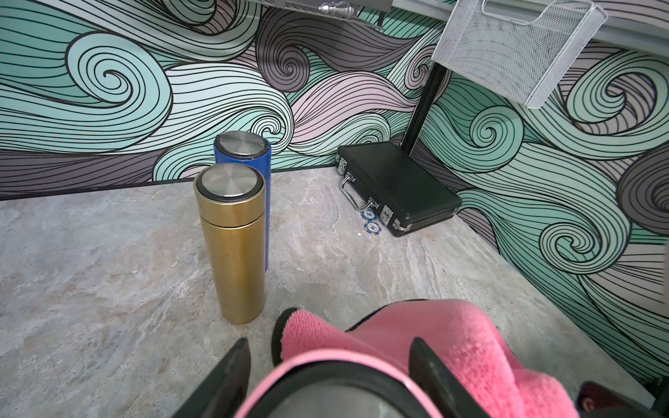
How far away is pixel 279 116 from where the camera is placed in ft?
1.952

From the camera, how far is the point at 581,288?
0.511 metres

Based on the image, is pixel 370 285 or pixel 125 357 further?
pixel 370 285

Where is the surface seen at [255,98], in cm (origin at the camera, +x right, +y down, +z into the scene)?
(-17.4, -25.0, 54.4)

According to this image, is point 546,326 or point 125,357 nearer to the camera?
point 125,357

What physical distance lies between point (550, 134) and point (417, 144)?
0.359 metres

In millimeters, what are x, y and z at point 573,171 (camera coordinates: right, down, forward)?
(508, -81, 488)

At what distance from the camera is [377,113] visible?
72.3 cm

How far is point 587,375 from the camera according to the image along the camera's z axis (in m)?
0.400

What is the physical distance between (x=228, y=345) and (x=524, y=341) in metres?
0.505

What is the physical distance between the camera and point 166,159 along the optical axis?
53.6 centimetres

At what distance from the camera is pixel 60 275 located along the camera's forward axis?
350mm

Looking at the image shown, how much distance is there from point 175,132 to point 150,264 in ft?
0.915

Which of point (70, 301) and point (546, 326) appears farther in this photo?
point (546, 326)

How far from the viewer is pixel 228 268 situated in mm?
262

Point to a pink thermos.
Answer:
(340,366)

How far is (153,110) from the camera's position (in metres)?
0.473

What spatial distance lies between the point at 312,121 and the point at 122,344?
1.863 feet
